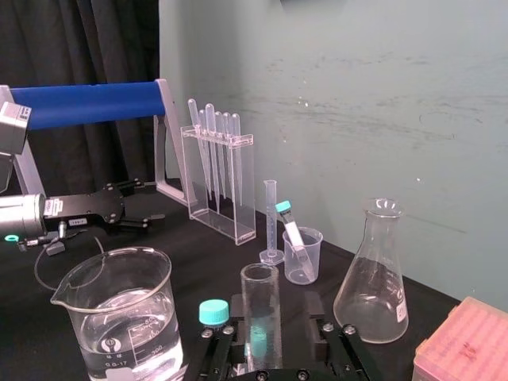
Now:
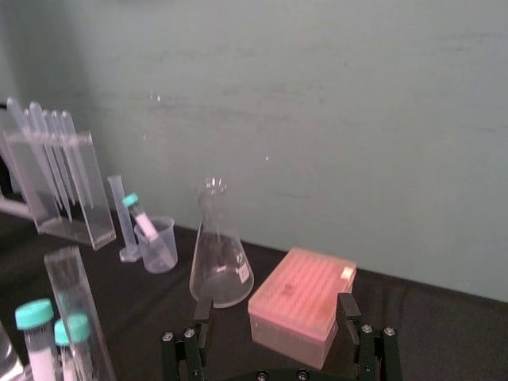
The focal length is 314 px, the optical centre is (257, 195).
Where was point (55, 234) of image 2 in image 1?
[203, 222]
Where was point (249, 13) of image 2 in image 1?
[429, 16]
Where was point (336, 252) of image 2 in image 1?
[494, 303]
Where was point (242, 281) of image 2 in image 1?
[398, 320]
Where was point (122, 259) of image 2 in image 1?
[262, 261]
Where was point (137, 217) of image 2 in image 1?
[286, 225]
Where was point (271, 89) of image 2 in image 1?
[440, 102]
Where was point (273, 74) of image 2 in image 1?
[446, 85]
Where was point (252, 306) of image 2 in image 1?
[420, 359]
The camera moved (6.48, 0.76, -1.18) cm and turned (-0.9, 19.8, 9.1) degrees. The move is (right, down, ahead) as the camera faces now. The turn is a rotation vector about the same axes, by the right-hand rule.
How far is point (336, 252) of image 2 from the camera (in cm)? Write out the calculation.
Same point in image 1: (494, 303)
Lens distortion: small
Without the rotation = (494, 303) rotated by (0.9, -19.8, -9.1) degrees = (365, 255)
Disparity in x = 365 - 336 = 29 px
Pixels from centre = 365 - 257 = 108 px
Depth = (focal length · move right - pixels from centre · move ahead) / disparity = (314 · 6.48 - 108 · (-1.18)) / 29 = (2034.72 - (-127.44)) / 29 = 2162.16 / 29 = 74.6 cm
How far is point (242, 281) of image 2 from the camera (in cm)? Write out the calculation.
Same point in image 1: (398, 320)
Lens distortion: small
Without the rotation = (398, 320) rotated by (0.9, -19.8, -9.1) degrees = (296, 290)
Disparity in x = 296 - 242 = 54 px
Pixels from centre = 296 - 257 = 39 px
Depth = (focal length · move right - pixels from centre · move ahead) / disparity = (314 · 6.48 - 39 · (-1.18)) / 54 = (2034.72 - (-46.02)) / 54 = 2080.74 / 54 = 38.5 cm
